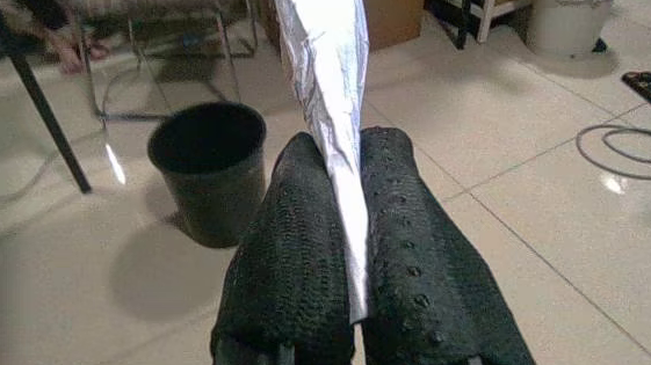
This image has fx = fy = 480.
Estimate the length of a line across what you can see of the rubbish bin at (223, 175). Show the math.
True size ≈ 18.8 cm
Endpoints: (164, 175), (263, 175)
Size in the image = 263 − 164 = 99 px
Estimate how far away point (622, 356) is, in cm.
81.7
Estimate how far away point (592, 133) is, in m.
1.206
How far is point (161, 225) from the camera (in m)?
1.070
